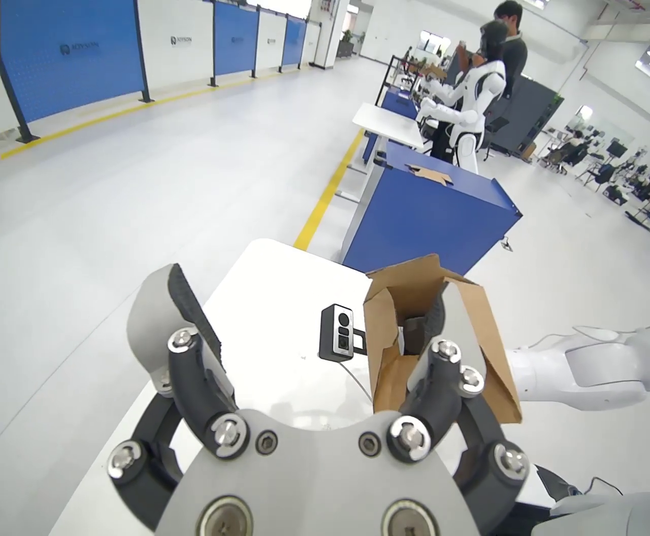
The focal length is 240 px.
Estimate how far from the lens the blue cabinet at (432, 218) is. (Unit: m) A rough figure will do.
1.1 meters.

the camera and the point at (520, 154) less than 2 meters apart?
No.

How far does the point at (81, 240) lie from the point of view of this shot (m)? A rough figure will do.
1.4 meters.

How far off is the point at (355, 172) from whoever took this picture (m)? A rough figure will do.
2.8 meters.

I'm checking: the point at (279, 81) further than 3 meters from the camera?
Yes.

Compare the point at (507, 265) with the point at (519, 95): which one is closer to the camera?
The point at (507, 265).

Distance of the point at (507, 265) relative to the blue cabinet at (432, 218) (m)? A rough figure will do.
1.9 meters.

